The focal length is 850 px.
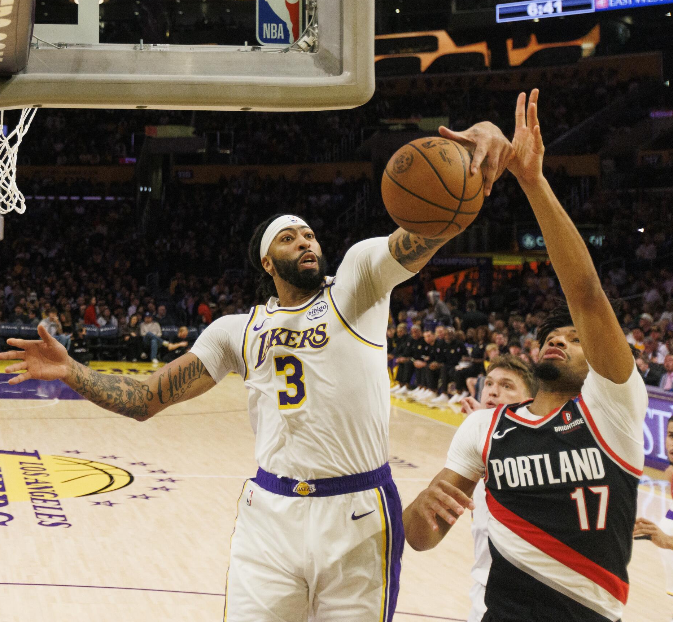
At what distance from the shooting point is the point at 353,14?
112 inches

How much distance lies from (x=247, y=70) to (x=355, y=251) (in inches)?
30.4

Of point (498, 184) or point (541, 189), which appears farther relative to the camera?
point (498, 184)

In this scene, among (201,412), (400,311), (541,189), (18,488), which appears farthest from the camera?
(400,311)

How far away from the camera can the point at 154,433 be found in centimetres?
1152

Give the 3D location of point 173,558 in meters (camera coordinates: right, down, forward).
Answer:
(-1.23, 1.87, 6.44)

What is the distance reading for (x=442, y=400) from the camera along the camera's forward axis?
46.5ft

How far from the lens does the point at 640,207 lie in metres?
21.5

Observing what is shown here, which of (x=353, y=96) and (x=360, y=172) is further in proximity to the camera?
(x=360, y=172)

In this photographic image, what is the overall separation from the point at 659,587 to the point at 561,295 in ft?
44.4

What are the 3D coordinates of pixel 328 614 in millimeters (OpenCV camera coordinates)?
(-30, 1088, 3050)

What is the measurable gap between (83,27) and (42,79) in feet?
0.94

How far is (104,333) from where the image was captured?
20095 millimetres

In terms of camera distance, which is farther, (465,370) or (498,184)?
(498,184)

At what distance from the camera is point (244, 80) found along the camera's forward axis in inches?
111

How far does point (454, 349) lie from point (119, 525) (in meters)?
7.86

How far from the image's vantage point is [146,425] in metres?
12.2

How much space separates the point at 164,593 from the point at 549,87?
2252 centimetres

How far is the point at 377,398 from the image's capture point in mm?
3216

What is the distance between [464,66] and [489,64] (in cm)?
72

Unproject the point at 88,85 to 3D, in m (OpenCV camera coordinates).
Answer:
(-0.81, -0.74, 2.78)

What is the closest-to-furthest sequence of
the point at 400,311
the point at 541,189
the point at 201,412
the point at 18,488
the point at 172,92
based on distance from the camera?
1. the point at 541,189
2. the point at 172,92
3. the point at 18,488
4. the point at 201,412
5. the point at 400,311

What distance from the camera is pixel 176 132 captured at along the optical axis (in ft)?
86.3
